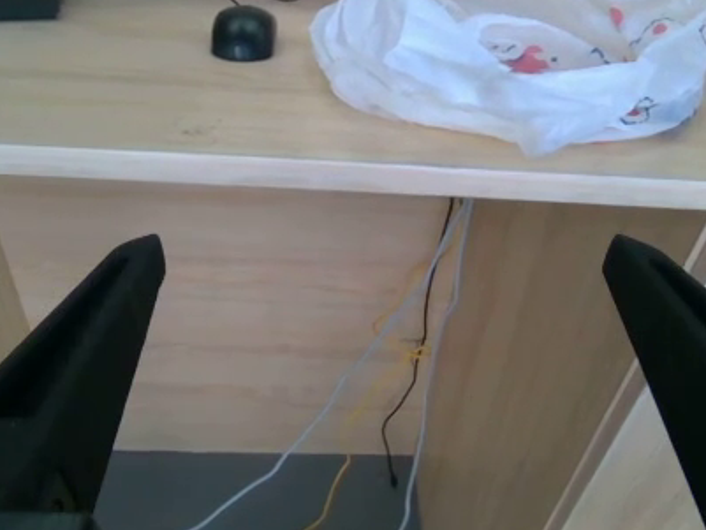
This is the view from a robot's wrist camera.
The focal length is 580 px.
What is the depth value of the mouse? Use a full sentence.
In camera coordinates, the mouse has a depth of 439 mm.
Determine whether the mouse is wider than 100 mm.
No
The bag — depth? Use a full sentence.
The bag has a depth from the camera of 439 mm.
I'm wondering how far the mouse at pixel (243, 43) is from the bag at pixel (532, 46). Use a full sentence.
The segment joining the bag at pixel (532, 46) and the mouse at pixel (243, 43) has a length of 223 mm.
